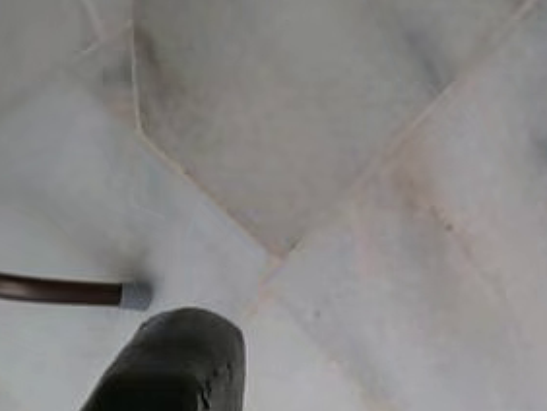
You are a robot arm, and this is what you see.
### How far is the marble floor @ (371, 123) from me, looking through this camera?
62.9 cm

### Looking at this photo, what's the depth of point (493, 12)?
59.8 cm

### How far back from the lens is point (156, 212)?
69.0 cm

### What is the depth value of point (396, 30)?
62.0 cm

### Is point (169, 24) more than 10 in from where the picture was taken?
yes

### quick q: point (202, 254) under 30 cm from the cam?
no

